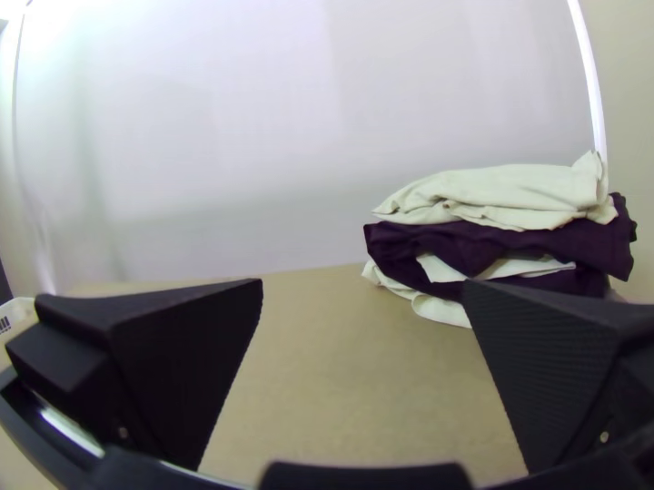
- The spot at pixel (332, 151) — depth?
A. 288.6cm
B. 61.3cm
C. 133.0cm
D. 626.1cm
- B
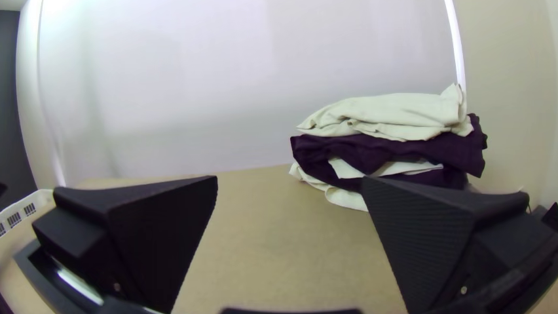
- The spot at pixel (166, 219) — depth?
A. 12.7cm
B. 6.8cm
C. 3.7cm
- B
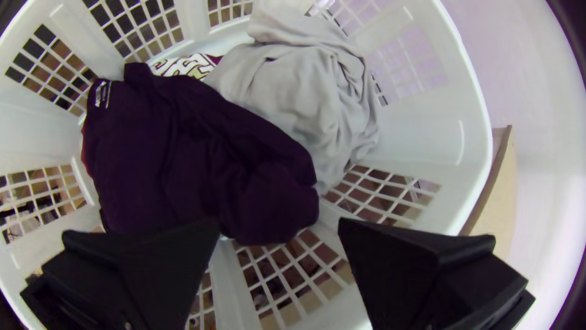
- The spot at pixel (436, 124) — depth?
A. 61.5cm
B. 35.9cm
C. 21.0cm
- C
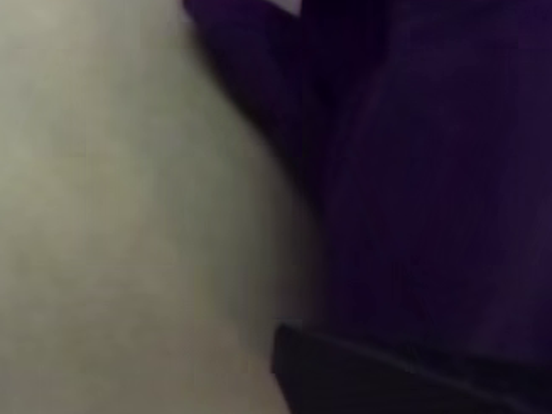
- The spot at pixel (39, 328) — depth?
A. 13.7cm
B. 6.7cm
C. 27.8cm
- A
